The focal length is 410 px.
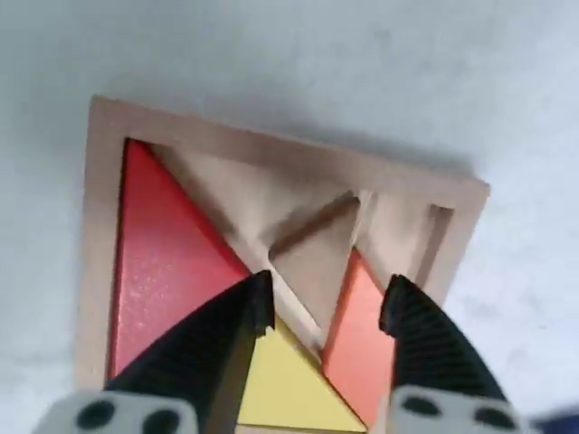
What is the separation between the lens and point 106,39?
0.369ft

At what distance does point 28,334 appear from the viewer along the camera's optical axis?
0.14 m

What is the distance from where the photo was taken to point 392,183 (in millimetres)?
128

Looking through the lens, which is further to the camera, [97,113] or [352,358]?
[352,358]

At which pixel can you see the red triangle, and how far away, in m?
[163, 244], 0.128 m

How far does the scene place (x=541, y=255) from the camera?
15.0 centimetres

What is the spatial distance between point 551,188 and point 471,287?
0.145ft

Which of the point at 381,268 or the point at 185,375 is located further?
the point at 381,268

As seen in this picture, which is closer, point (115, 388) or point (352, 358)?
point (115, 388)

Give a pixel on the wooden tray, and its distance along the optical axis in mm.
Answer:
(271,148), 122 mm

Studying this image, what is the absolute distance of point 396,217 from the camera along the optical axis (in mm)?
137

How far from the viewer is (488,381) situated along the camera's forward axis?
0.08 meters

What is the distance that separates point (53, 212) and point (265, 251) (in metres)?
0.07

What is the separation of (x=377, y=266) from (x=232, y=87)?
7.6 centimetres

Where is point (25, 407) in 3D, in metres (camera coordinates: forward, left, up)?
(0.153, 0.103, -0.072)

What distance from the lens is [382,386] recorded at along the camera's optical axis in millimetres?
155

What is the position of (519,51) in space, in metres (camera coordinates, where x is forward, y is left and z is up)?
(0.123, -0.066, 0.050)

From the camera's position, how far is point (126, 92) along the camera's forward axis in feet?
0.39

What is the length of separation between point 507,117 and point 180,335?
11.7 cm
